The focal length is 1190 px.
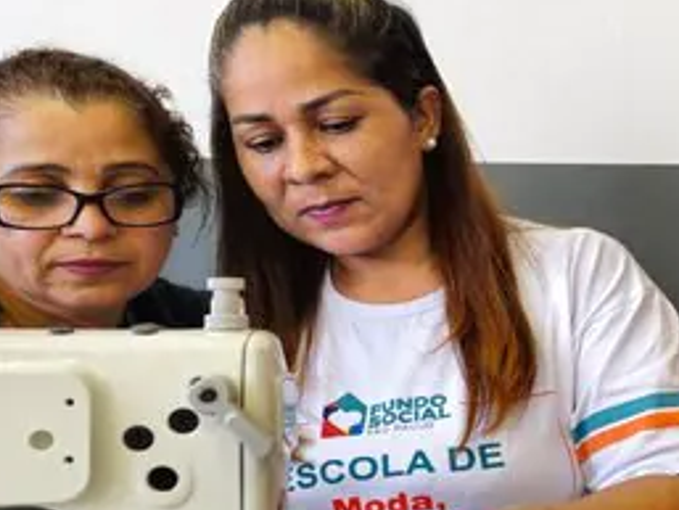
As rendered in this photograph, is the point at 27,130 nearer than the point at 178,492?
No

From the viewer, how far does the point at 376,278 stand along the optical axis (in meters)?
1.29

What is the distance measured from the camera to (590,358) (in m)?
1.21

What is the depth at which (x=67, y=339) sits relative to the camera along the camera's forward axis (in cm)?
74

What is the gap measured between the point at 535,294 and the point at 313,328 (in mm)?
239

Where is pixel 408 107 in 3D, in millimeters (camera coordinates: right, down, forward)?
(72, -151, 1247)

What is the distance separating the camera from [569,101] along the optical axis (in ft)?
5.18

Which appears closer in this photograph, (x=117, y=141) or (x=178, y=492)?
(x=178, y=492)

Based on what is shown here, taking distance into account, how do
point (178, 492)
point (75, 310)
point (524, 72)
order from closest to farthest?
point (178, 492) → point (75, 310) → point (524, 72)

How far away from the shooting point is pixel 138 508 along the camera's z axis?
0.72 m

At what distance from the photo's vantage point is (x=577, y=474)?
1.20m

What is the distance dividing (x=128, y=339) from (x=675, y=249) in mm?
1010

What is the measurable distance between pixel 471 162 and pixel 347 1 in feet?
0.70

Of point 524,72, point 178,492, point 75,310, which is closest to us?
point 178,492

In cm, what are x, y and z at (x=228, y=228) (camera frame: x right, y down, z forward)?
(-11, -3, 131)

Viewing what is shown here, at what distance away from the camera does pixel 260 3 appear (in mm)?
1237

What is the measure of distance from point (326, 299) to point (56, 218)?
32 cm

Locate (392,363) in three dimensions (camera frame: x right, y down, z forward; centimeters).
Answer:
(5, 11, 123)

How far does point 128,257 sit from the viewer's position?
1.10m

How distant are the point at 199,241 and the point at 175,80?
207mm

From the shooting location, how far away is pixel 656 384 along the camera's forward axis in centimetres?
115

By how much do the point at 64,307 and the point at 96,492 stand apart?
1.32 ft
